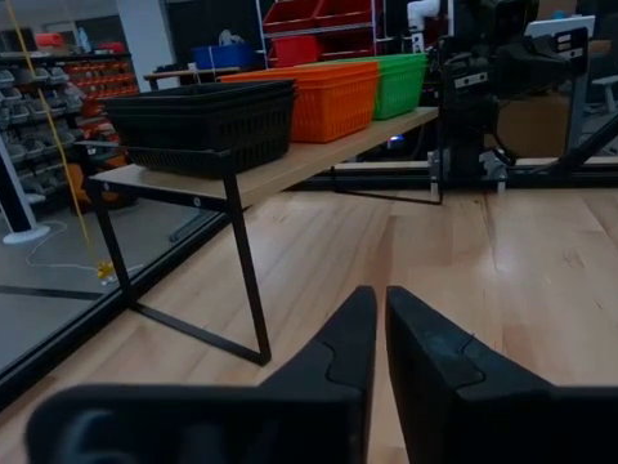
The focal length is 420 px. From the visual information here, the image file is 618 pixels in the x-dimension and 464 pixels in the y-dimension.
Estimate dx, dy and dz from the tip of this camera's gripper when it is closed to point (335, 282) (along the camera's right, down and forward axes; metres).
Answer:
(0.010, 0.036, 0.351)

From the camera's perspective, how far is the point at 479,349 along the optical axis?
68 mm

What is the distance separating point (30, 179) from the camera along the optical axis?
376.4 cm

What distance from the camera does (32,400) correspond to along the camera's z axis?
357 millimetres

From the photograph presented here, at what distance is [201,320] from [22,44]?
4.185m

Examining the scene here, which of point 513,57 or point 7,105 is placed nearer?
point 513,57

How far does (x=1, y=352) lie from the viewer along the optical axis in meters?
1.933

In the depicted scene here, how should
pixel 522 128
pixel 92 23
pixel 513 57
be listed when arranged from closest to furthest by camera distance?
1. pixel 513 57
2. pixel 522 128
3. pixel 92 23

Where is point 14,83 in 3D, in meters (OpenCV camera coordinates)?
(-2.356, -1.197, 3.576)

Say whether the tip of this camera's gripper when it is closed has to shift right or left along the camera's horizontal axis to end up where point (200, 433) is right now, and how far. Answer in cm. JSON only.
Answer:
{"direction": "left", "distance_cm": 2.9}

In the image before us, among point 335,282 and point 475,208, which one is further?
point 475,208

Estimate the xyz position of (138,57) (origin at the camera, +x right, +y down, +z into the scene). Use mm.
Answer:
(-1763, -1818, 4517)

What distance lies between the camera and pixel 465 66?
47.7 cm

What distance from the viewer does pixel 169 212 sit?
3.418 meters

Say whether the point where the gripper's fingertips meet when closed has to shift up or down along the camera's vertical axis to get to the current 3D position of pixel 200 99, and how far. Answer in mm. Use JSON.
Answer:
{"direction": "up", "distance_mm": 117}

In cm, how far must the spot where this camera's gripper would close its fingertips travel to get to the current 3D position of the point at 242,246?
21.6

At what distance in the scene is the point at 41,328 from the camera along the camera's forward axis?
6.832ft

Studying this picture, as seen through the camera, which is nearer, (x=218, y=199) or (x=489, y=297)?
(x=218, y=199)

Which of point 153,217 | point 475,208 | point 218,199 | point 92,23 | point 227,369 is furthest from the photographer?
point 92,23

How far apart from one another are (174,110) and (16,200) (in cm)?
364.1

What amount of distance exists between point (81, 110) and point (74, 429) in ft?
14.902

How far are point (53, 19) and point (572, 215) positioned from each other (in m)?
4.969

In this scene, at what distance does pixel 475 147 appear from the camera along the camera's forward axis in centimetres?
65.7

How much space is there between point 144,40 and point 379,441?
499.9cm

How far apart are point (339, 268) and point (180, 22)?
179.96 inches

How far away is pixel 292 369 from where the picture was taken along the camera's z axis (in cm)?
6.4

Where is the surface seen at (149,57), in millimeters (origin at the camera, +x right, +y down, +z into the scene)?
(-1640, -1815, 4501)
